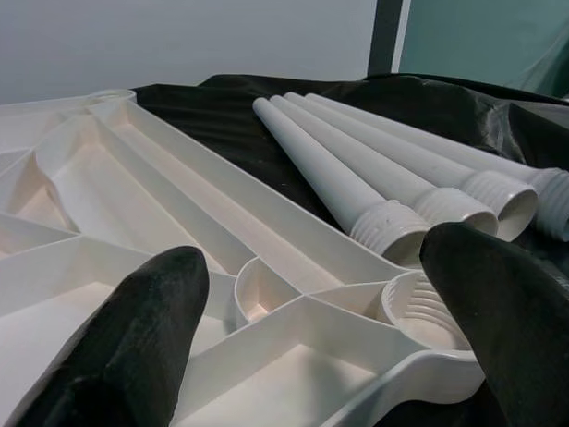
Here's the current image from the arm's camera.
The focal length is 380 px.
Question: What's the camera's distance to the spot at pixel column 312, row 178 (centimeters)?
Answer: 29 cm

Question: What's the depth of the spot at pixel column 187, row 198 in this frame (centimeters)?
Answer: 25 cm

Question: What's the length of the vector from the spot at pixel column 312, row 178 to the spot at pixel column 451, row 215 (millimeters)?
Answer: 109 mm

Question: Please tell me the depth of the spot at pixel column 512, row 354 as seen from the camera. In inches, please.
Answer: 3 in

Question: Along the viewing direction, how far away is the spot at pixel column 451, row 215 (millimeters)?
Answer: 223 mm

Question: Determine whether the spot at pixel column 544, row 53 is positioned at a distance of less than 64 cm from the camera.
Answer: no

